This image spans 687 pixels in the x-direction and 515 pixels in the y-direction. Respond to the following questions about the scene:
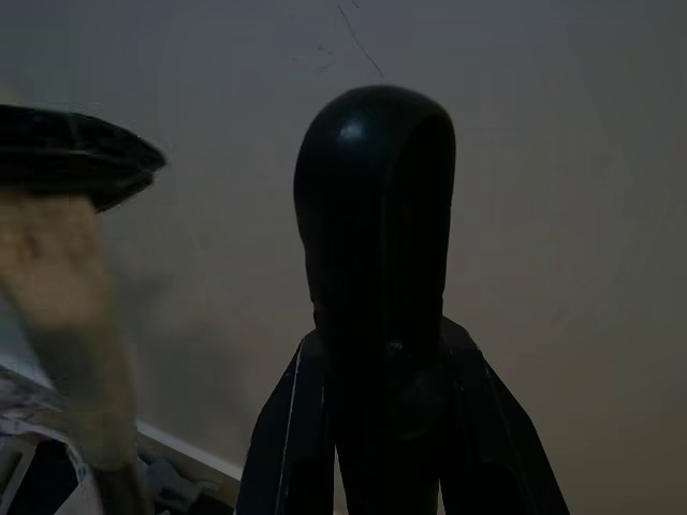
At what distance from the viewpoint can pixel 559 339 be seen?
15.44 inches

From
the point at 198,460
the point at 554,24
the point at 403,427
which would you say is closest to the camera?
the point at 403,427

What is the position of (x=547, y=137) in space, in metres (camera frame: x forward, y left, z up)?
(0.315, -0.149, 0.083)

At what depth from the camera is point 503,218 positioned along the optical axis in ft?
1.165

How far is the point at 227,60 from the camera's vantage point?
0.370 metres

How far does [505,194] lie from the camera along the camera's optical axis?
13.60 inches

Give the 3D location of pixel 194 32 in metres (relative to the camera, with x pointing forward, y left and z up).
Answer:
(0.368, 0.126, 0.186)

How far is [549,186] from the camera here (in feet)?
1.087

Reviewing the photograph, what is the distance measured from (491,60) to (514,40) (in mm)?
19

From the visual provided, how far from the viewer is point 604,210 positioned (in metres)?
0.327

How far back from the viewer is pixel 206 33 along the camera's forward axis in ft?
1.197

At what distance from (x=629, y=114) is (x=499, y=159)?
0.285 feet

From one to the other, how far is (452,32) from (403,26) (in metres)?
0.036

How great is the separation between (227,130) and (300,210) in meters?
0.367

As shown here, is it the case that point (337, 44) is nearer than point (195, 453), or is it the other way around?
point (337, 44)

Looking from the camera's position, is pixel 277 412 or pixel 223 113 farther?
pixel 223 113

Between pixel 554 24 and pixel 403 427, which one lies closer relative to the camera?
pixel 403 427

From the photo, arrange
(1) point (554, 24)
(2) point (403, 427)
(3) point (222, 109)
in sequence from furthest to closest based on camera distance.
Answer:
(3) point (222, 109)
(1) point (554, 24)
(2) point (403, 427)

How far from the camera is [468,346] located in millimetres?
82

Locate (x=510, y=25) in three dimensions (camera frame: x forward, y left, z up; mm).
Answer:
(289, -112, 151)

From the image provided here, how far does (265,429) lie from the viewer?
6.9 centimetres

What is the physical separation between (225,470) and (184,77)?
2.009 ft

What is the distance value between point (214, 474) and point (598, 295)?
2.149 ft
